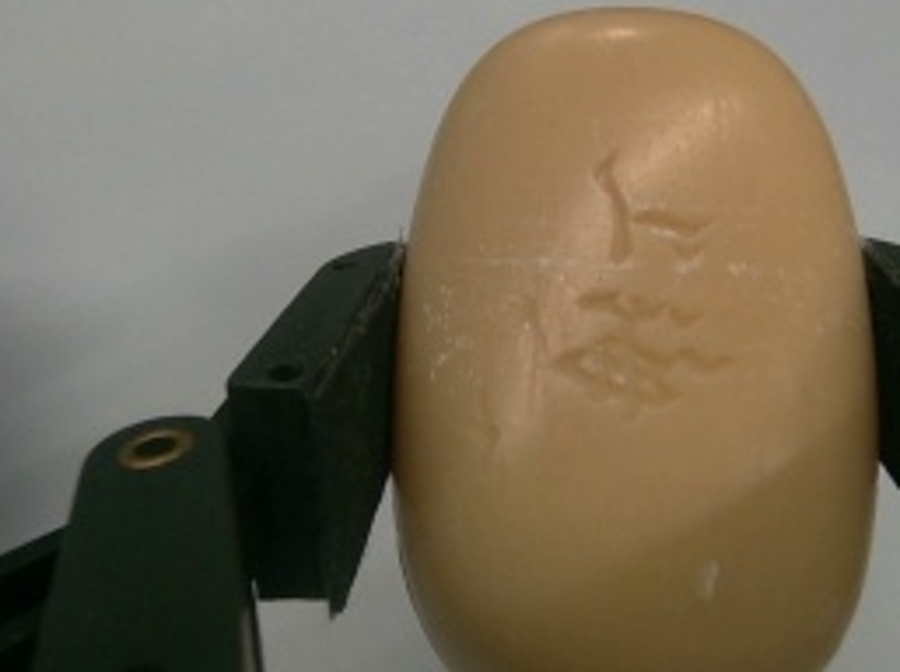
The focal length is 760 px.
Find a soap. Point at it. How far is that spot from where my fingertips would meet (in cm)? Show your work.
Where the fingertips would meet: pixel (614, 302), depth ≈ 11.4 cm
Soap: pixel (635, 362), depth ≈ 7.8 cm
Forward = object depth - fingertip depth = 7.8 - 11.4 = -3.6 cm
Right of the fingertips ≈ -0.1 cm
Down from the fingertips ≈ 0.4 cm
Straight-line distance = sqrt(forward^2 + right^2 + down^2) = sqrt((-3.6)^2 + (-0.1)^2 + 0.4^2) = 3.6 cm
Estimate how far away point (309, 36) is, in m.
0.290
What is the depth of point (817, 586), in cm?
7.7
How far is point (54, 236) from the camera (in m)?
0.226
